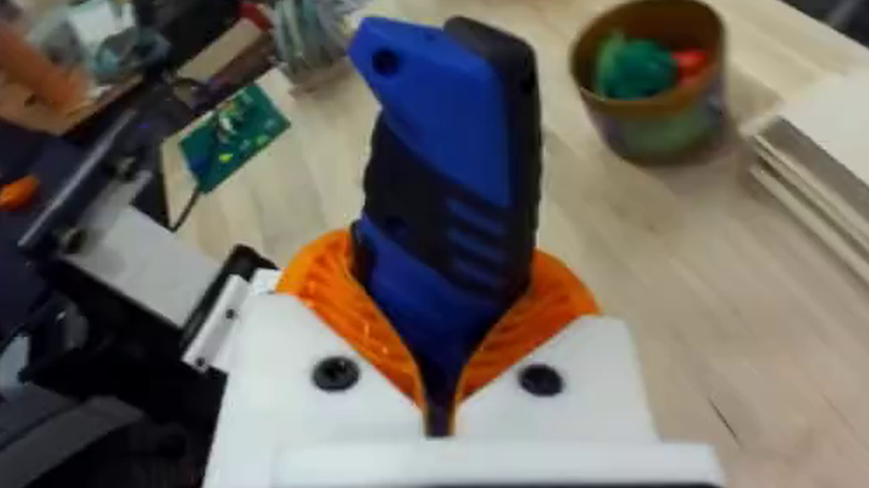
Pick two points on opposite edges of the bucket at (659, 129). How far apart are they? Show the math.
Actual size ≈ 12.8 cm
Edge pixels: (574, 79), (720, 79)
Apparent size = 720 − 574 = 146 px
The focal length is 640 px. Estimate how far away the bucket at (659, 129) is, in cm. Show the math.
Depth = focal length × actual size / apparent size = 640 × 12.8 / 146 = 56.1 cm
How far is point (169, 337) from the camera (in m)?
0.487
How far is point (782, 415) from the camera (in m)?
0.459
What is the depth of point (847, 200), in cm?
49.5
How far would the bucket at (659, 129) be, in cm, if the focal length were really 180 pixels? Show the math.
Depth = focal length × actual size / apparent size = 180 × 12.8 / 146 = 15.8 cm
